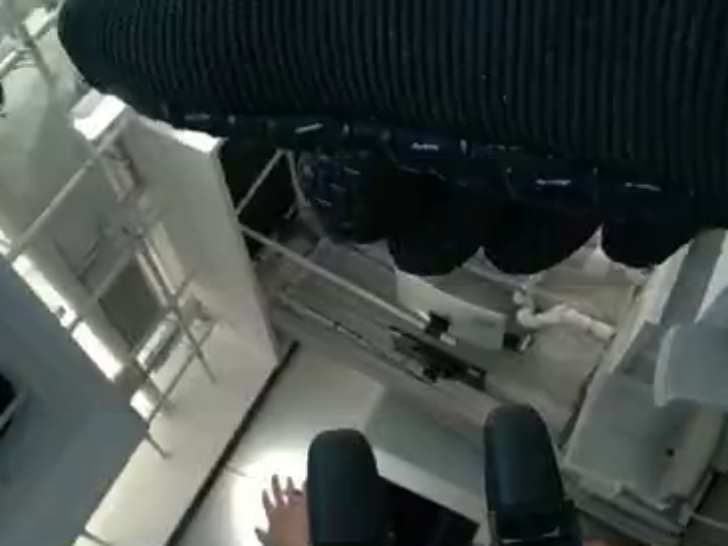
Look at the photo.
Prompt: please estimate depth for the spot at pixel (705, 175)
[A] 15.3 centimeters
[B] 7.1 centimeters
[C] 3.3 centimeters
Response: [B] 7.1 centimeters

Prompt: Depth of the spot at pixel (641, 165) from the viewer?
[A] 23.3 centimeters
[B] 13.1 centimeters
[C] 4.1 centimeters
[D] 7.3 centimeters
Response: [D] 7.3 centimeters

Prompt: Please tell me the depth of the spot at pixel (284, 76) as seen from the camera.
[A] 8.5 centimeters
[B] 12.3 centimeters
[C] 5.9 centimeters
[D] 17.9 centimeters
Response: [A] 8.5 centimeters

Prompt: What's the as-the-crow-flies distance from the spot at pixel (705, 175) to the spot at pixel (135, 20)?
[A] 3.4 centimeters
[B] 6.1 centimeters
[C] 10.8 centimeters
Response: [B] 6.1 centimeters

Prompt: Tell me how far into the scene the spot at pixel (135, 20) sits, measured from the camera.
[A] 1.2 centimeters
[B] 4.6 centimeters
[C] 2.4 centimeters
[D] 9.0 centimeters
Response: [D] 9.0 centimeters

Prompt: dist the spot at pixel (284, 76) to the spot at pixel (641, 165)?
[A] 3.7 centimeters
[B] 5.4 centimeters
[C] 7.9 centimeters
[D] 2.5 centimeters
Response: [A] 3.7 centimeters

